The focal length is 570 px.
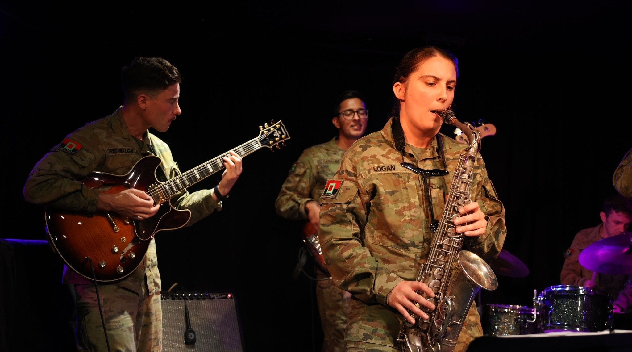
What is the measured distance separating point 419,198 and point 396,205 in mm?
143

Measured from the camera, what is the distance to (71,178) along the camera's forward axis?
3512 mm

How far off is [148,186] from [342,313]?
2116mm

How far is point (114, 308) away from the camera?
134 inches

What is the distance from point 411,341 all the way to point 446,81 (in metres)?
1.26

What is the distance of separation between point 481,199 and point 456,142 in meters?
0.35

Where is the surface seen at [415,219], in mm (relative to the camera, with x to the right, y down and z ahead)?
(472, 206, 2705)

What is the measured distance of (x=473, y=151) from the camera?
2.84m

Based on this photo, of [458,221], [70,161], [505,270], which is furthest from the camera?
[505,270]

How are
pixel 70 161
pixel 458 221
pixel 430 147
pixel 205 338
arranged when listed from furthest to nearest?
pixel 205 338 → pixel 70 161 → pixel 430 147 → pixel 458 221

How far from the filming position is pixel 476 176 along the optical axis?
2.84 meters

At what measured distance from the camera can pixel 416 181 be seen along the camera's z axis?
2783 mm

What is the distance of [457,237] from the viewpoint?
8.70 ft

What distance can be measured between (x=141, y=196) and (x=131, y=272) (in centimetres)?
48

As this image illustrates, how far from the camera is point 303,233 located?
5691 millimetres

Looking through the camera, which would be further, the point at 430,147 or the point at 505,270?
the point at 505,270

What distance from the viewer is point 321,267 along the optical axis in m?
5.26

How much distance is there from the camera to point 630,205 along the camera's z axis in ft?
21.1

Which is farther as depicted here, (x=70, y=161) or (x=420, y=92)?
(x=70, y=161)

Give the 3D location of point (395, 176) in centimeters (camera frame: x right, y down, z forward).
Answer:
(38, 0, 275)

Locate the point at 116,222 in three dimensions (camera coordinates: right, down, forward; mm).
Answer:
(-1268, 293, 3623)

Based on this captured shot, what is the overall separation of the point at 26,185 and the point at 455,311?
8.62 ft
